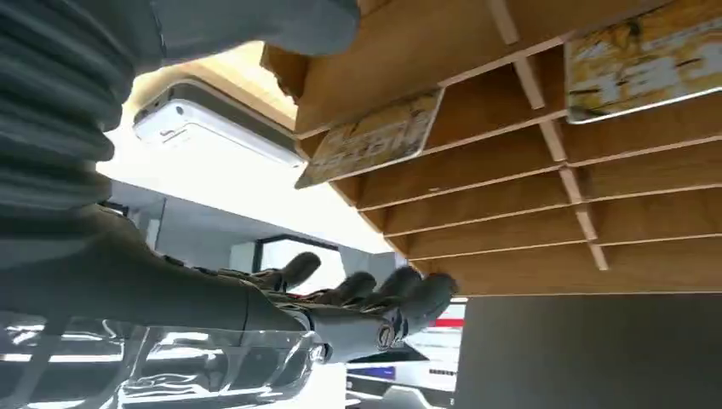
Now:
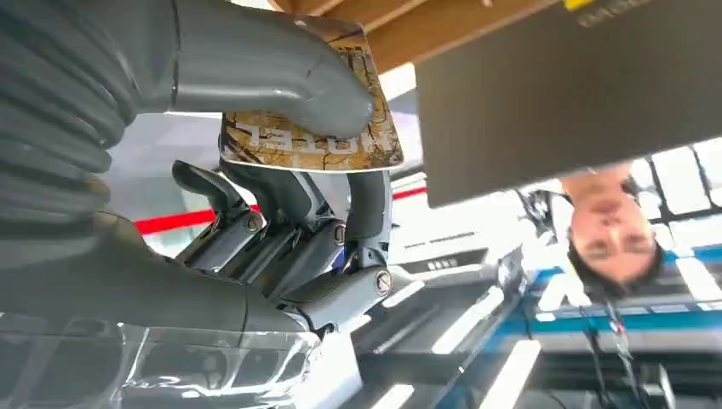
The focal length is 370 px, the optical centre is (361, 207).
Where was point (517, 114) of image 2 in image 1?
[588, 368]
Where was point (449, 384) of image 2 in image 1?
out of view
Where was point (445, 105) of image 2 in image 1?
[503, 317]
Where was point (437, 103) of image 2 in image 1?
[493, 310]
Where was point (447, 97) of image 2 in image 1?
[507, 308]
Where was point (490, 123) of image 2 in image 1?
[552, 365]
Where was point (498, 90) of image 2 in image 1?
[570, 327]
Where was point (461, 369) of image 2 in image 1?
out of view
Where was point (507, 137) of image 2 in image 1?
[570, 393]
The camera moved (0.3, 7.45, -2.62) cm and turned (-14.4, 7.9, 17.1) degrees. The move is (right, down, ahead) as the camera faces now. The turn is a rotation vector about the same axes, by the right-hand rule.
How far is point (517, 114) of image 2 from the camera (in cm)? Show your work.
In image 1: (588, 368)
Lens distortion: small
With the camera's turn undone = (588, 368) rotated by (14.4, -7.9, -17.1) degrees = (533, 204)
Disparity in y = 204 - 114 = 90 px
Pixels from centre = 204 - 207 = -3 px
Depth = (focal length * move down - pixels from centre * move ahead) / disparity = (370 * 7.45 - (-3) * (-2.62)) / 90 = (2756.5 - 7.86) / 90 = 2748.64 / 90 = 30.5 cm
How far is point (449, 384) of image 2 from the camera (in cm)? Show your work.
In image 1: out of view, so can't triangulate
Depth by eye ≈ 322.5 cm
